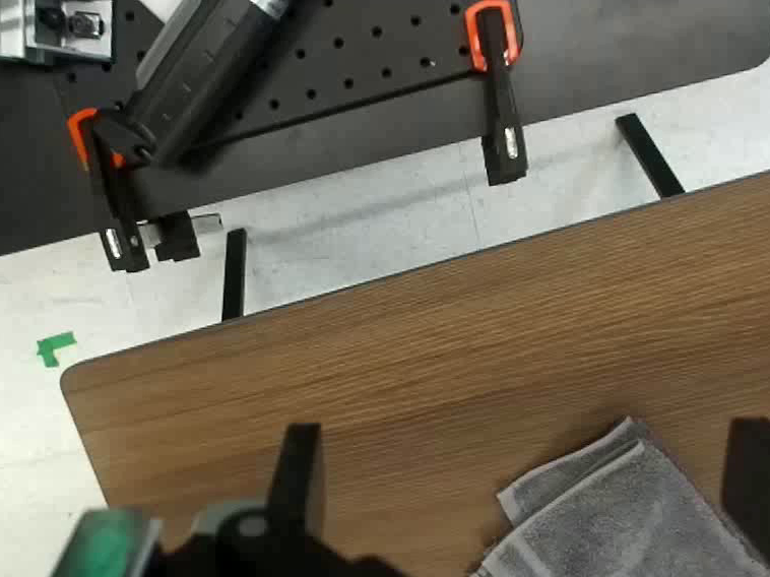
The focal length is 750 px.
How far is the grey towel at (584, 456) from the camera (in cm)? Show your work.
Physical size ≈ 13.2 cm
Opposite edges: (504, 510), (639, 420)
Size in pixels = √((639 − 504)² + (510 − 420)²) = 162 px
Depth = focal length × physical size / size in pixels = 750 × 13.2 / 162 = 61.1 cm
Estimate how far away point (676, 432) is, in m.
0.595
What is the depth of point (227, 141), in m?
0.575
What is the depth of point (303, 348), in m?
0.598
